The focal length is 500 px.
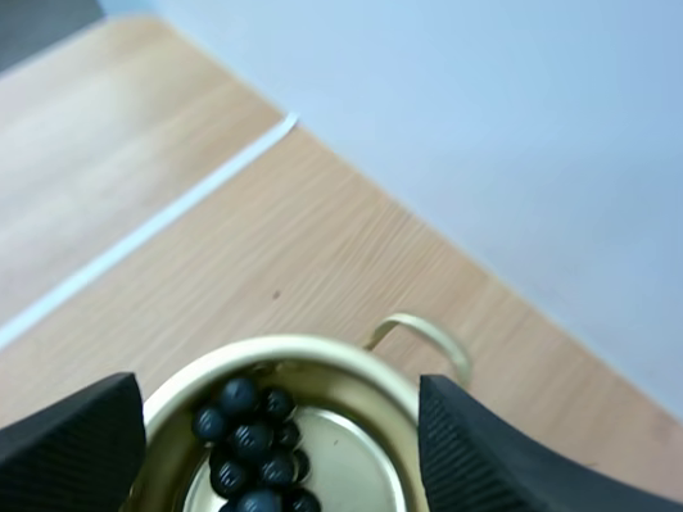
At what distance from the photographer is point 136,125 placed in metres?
0.420

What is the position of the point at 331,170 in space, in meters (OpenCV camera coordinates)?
(-0.008, -0.069, 0.399)

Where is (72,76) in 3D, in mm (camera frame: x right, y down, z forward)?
(-244, -163, 447)

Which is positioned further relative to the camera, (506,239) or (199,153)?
(199,153)

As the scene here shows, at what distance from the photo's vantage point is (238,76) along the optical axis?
1.469 ft

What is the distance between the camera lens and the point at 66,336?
1.070 ft

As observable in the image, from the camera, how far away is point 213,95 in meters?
0.439

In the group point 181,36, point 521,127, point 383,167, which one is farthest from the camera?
point 181,36

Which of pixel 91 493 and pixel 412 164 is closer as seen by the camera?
pixel 91 493

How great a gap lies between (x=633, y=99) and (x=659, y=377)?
7.17 inches

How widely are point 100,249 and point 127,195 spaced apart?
1.94 inches

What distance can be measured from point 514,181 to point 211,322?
0.691 ft

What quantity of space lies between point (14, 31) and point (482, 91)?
1.596 metres

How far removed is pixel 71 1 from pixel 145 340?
1526mm

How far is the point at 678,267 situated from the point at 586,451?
0.415ft

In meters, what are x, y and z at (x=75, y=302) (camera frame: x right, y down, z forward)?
(-0.183, 0.032, 0.338)

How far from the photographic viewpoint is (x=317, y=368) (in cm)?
24.9

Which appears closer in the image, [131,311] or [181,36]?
[131,311]

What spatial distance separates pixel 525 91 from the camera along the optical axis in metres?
0.234

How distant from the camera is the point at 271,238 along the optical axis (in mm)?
368

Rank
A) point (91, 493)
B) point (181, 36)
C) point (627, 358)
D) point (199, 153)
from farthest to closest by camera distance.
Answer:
point (181, 36) > point (199, 153) > point (627, 358) > point (91, 493)

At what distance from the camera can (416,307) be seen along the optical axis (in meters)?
0.340

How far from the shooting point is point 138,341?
32.6 cm
